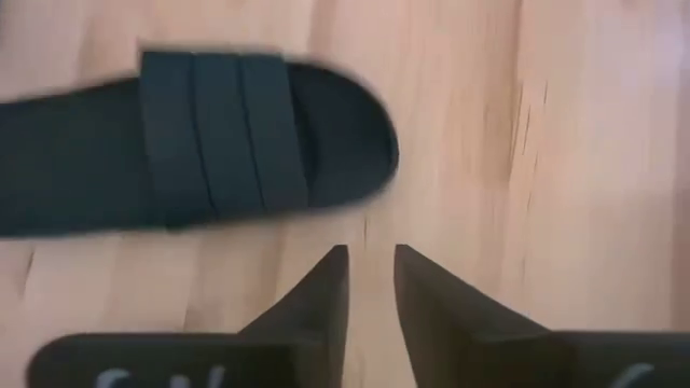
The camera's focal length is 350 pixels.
Q1. Is a black slide visible? (yes/no)
A1. yes

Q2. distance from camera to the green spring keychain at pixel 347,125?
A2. No green spring keychain in view, so I can't say.

